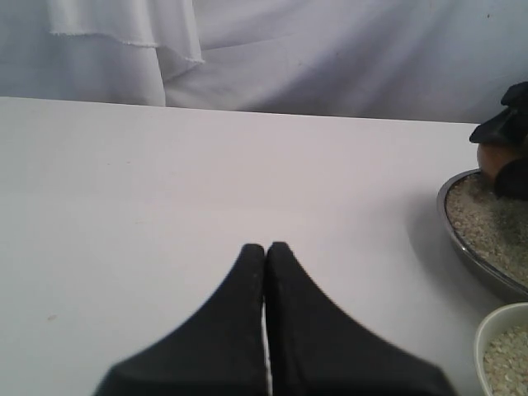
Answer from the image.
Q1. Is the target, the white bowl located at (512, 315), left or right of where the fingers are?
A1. Right

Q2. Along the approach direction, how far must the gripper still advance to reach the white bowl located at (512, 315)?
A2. 11.9 cm

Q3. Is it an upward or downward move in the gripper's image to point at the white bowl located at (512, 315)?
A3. Down

